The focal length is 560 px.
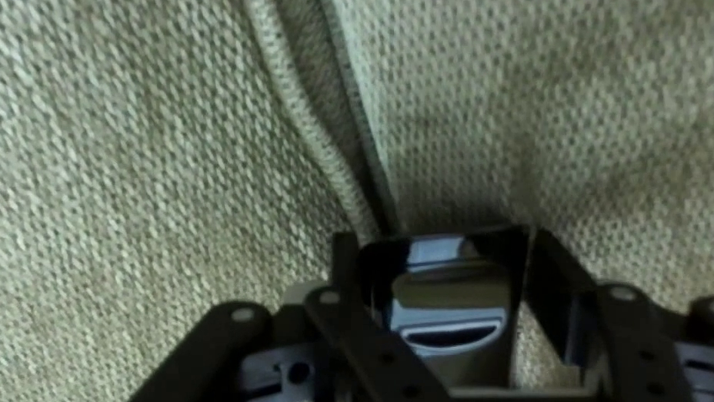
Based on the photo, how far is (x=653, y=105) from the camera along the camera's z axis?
141 mm

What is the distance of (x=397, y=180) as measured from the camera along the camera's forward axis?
15.8cm

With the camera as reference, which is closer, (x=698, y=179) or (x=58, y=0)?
(x=58, y=0)

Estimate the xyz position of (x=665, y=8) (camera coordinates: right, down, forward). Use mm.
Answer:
(71, -44, 131)

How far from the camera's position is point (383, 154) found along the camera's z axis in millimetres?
156

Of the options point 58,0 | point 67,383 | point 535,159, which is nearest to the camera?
point 58,0

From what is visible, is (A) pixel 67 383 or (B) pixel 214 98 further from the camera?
(A) pixel 67 383

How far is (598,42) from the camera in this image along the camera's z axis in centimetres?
13.5

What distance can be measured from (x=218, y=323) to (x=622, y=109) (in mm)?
109

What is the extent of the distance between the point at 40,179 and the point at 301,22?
0.258 ft

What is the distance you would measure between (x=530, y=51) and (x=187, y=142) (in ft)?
0.292

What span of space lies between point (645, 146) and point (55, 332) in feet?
0.572

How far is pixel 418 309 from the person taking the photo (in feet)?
0.485

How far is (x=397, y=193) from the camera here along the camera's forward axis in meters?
0.161

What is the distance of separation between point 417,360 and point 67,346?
125mm

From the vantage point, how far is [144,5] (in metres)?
0.128

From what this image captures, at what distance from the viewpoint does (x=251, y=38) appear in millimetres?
138

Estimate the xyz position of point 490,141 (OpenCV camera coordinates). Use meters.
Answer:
(0.035, -0.016, 0.148)

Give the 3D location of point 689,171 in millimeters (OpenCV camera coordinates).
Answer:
(86, -8, 149)

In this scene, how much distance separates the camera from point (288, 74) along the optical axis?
0.460 feet

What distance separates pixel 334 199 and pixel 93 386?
0.330 feet

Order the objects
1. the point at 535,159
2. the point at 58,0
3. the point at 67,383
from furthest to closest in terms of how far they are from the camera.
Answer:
the point at 67,383
the point at 535,159
the point at 58,0

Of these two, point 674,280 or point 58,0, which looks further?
point 674,280
